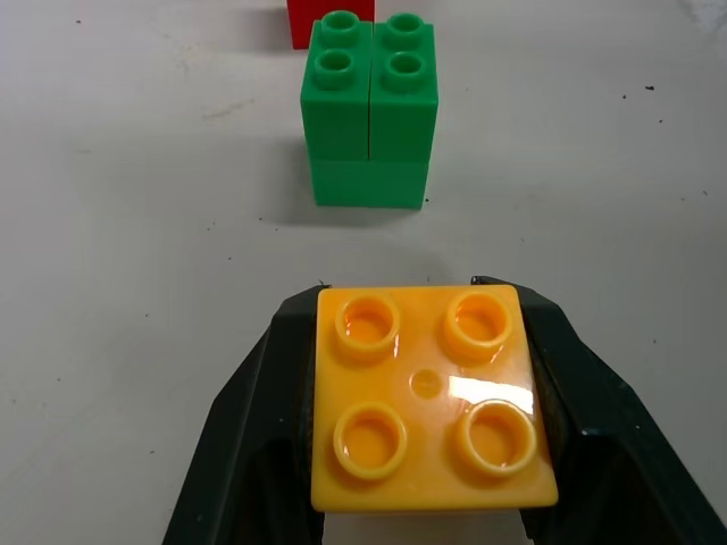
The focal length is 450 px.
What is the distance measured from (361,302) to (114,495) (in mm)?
70

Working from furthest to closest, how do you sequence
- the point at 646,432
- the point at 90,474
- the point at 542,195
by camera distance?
the point at 542,195
the point at 90,474
the point at 646,432

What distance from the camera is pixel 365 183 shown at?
12.3 centimetres

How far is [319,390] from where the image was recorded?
69 mm

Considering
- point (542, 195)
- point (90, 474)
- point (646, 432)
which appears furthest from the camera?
point (542, 195)

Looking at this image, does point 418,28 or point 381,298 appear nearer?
point 381,298

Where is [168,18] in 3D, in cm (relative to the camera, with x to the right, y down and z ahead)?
(-8.0, -10.6, 18.2)

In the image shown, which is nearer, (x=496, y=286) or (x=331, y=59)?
(x=496, y=286)

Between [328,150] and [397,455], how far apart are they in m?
0.08

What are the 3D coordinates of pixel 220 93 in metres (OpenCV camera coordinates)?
(-0.051, -0.065, 0.160)

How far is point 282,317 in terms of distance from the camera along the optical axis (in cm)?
8.1

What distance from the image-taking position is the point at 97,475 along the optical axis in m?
0.10

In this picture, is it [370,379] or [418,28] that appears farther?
[418,28]

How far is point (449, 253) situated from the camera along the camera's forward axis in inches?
4.89

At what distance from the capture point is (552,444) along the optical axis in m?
0.06

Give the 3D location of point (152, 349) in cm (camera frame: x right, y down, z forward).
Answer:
(-5.2, 1.8, 10.9)

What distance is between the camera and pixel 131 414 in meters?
0.10

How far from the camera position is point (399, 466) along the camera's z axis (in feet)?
0.20

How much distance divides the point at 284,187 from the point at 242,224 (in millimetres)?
17

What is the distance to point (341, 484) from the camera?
2.45 inches

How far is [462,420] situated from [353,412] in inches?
0.62

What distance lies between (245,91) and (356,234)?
7.5 cm

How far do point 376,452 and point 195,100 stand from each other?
0.468 ft
